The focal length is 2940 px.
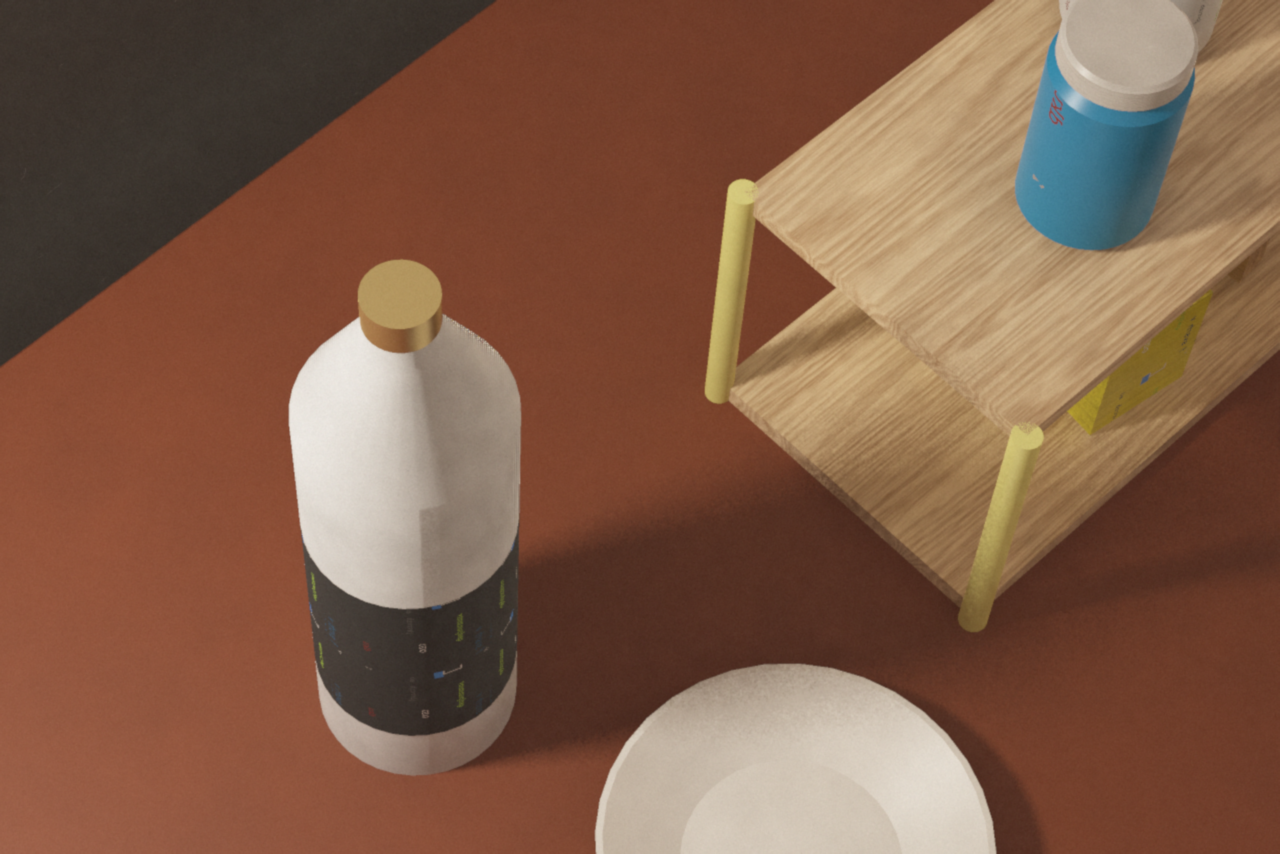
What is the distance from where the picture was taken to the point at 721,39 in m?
1.517

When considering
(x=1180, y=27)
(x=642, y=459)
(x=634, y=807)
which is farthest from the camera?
(x=642, y=459)

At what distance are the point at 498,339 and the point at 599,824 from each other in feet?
0.882

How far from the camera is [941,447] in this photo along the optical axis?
138.1cm

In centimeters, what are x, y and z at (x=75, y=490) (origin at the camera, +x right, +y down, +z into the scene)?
(-26.1, 2.9, 136.0)

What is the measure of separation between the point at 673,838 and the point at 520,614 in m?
0.131

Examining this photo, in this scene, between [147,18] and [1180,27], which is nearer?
[1180,27]

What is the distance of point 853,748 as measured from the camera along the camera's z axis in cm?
129.8

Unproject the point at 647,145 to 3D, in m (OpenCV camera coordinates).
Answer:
(0.004, -0.142, 1.479)

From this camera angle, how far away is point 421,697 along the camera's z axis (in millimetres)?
1227

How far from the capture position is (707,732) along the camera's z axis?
1294 millimetres

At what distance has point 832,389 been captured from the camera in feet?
4.577

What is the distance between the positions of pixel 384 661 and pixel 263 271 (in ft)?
0.971

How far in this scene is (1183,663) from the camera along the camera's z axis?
1.338m

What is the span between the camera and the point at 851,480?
1.369 metres

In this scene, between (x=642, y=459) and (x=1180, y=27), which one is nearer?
(x=1180, y=27)

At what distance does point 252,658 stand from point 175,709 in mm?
41

